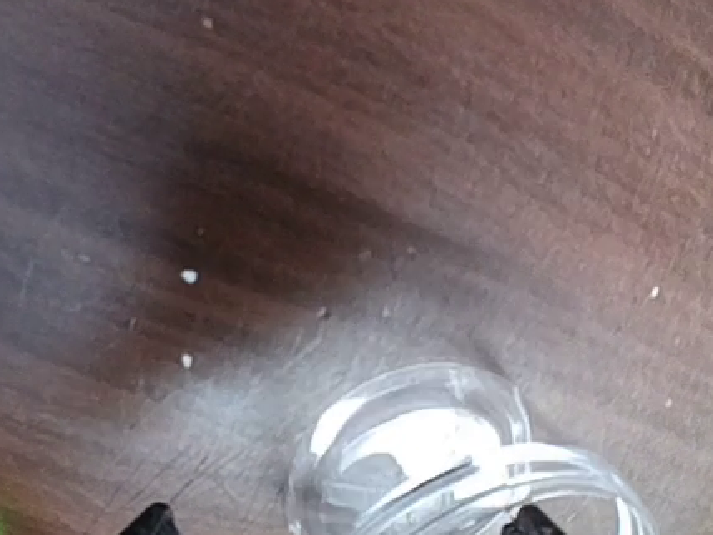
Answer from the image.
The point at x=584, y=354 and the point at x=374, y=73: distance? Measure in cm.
10.6 centimeters

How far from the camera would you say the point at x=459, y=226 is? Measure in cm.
14.3 centimeters

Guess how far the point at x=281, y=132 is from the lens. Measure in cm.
12.7 centimeters

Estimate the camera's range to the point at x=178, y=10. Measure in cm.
11.4 centimeters

